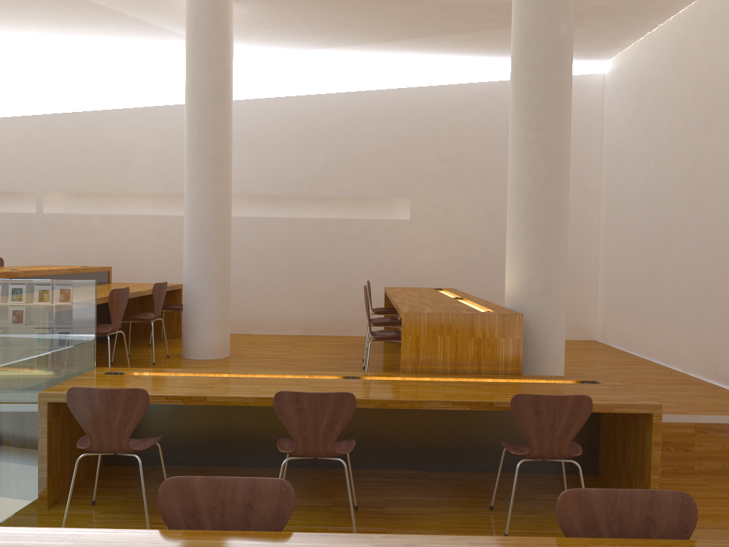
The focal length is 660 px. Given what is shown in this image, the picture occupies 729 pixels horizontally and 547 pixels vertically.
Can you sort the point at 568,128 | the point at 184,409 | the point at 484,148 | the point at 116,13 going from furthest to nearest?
the point at 484,148 → the point at 116,13 → the point at 568,128 → the point at 184,409

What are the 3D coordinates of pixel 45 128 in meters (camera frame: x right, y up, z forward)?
(-3.74, 1.69, 7.72)

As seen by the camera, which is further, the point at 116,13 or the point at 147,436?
the point at 116,13

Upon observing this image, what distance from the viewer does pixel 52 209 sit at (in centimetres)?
797

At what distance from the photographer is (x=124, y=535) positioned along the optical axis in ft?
5.57

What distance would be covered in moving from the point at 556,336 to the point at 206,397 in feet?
8.12

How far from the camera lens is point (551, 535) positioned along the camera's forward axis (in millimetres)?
3200

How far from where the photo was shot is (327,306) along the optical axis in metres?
7.79

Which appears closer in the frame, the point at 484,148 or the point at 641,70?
the point at 641,70

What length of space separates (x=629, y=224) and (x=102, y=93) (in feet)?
20.2

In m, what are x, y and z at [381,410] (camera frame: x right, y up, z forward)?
(0.11, -0.85, 4.10)

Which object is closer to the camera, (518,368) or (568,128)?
(518,368)

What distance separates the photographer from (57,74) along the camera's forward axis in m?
7.82

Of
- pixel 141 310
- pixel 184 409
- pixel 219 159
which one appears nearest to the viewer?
pixel 184 409

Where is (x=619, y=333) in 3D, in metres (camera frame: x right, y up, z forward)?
(2.75, -0.64, 7.14)

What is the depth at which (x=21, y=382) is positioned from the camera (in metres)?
3.34

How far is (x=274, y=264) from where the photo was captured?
778cm

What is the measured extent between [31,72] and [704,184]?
7324mm

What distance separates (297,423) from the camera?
10.2ft

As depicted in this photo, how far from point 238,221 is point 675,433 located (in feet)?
17.2

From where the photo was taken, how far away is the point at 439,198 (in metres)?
7.77

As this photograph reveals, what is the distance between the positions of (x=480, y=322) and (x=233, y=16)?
380cm

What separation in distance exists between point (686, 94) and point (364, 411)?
13.3 feet
